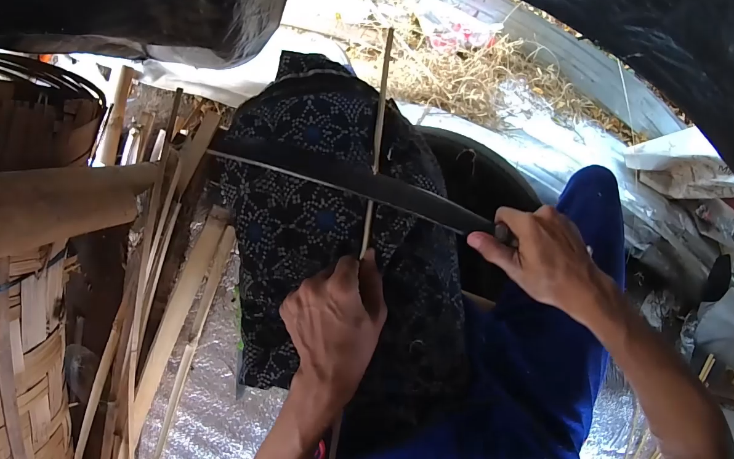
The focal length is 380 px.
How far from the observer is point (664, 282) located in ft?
2.93

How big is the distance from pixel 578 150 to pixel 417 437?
0.95 metres

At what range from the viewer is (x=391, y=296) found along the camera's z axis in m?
0.33

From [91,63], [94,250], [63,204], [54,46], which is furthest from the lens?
[91,63]

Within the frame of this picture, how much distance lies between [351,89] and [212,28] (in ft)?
1.24

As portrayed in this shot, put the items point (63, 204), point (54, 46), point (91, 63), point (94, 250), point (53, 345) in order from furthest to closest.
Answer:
point (91, 63) > point (54, 46) > point (94, 250) > point (53, 345) > point (63, 204)

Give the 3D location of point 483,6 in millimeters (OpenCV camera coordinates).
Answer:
(333, -618, 889)

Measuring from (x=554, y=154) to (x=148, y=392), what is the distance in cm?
106.9

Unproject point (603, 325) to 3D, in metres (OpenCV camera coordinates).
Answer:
(0.215, 0.085, 0.286)

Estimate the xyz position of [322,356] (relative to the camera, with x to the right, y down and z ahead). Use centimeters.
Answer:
(-3.5, 10.4, 29.5)

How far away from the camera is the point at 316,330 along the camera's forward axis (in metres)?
0.30

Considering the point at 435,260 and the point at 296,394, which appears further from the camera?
the point at 435,260

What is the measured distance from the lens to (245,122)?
0.35m

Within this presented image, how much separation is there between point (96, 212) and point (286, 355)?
0.895ft

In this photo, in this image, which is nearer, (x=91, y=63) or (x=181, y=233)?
(x=181, y=233)

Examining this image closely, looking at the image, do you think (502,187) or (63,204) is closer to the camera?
(63,204)

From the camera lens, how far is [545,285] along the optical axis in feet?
1.04

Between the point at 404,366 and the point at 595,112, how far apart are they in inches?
41.29

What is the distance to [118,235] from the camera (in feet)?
1.69

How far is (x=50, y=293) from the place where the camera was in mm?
401

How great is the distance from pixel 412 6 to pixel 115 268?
3.191ft

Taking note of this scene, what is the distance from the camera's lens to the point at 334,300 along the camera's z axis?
293mm

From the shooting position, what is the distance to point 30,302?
0.35 meters
